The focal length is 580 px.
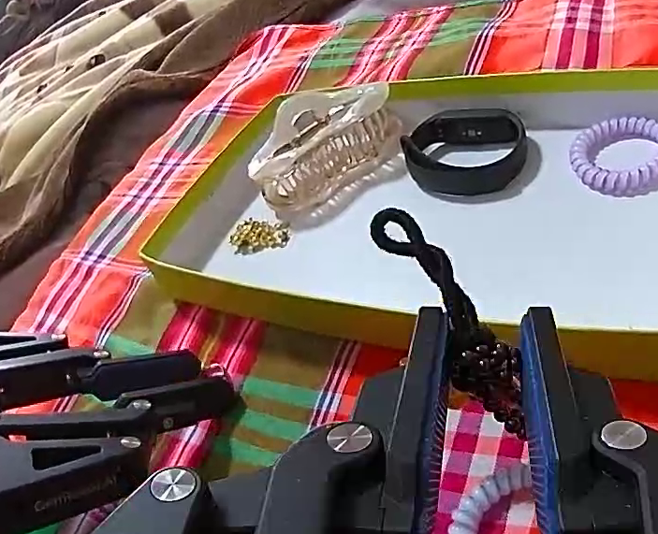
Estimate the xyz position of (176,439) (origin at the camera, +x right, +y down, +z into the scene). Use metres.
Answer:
(-0.073, 0.079, 0.253)

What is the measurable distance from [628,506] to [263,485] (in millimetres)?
49

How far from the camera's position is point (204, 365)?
27.7 centimetres

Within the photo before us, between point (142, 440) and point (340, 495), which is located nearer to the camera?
point (340, 495)

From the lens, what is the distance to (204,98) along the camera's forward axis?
1.682 feet

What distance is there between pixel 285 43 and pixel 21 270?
0.37m

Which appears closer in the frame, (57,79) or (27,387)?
(27,387)

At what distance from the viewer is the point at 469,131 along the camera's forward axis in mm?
291

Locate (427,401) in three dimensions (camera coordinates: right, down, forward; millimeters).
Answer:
(14, 21, 86)

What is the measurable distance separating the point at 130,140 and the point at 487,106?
1.455 feet

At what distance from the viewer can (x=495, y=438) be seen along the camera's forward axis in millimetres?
189

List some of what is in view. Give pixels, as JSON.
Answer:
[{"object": "dark beaded bracelet", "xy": [483, 368]}]

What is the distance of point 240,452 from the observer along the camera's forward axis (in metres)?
0.23

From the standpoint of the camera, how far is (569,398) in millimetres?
82

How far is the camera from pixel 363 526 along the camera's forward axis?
6.8 centimetres

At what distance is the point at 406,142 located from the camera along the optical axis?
0.29 m

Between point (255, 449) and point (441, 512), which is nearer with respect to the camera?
point (441, 512)

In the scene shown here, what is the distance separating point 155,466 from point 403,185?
0.616ft
